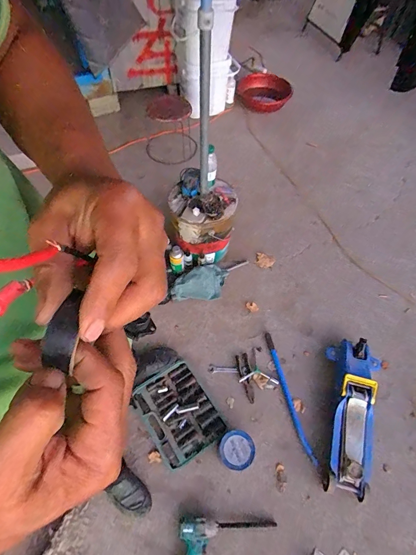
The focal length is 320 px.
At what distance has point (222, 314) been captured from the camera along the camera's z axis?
1391 mm

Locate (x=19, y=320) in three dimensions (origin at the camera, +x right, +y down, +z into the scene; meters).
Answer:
(-0.161, 0.037, 0.272)

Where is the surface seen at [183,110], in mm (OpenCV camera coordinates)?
(-154, -1049, 2006)

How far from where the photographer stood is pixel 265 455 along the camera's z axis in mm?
1129

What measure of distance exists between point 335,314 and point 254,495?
0.786 metres

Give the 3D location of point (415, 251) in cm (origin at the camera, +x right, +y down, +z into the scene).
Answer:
(105.7, -12.9, 162.3)

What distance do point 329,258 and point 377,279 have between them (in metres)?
0.238

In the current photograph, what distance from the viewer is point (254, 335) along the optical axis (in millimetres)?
1355

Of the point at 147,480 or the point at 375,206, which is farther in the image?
the point at 375,206

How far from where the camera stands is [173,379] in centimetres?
122.3

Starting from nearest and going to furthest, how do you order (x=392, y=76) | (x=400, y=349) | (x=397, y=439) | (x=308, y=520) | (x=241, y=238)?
(x=308, y=520), (x=397, y=439), (x=400, y=349), (x=241, y=238), (x=392, y=76)

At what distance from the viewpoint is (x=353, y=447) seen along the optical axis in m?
1.078

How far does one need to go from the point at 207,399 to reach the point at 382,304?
2.945 feet

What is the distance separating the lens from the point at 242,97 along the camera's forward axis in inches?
88.64

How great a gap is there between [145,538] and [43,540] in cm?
30.8

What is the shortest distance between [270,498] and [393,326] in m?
0.859

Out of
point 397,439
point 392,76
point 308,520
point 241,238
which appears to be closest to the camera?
point 308,520

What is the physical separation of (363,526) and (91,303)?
1.310 meters

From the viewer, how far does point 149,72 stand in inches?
78.60

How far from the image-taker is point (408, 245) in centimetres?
164.0

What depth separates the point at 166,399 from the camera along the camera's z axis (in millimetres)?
1188

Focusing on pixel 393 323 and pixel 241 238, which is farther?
pixel 241 238

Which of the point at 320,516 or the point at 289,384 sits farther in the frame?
the point at 289,384
